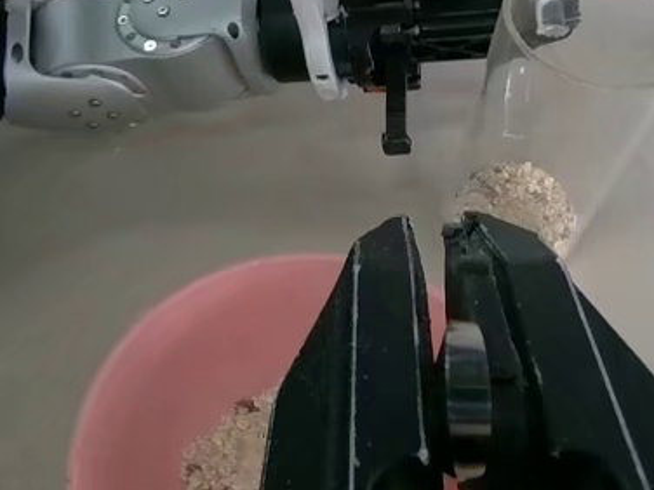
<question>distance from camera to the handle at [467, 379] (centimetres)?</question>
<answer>6.2</answer>
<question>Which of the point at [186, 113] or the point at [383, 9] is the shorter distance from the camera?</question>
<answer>point at [383, 9]</answer>
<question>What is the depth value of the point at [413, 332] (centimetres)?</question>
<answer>6.8</answer>
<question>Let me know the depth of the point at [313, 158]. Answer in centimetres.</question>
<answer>32.2</answer>
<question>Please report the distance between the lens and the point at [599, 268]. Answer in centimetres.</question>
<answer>31.0</answer>
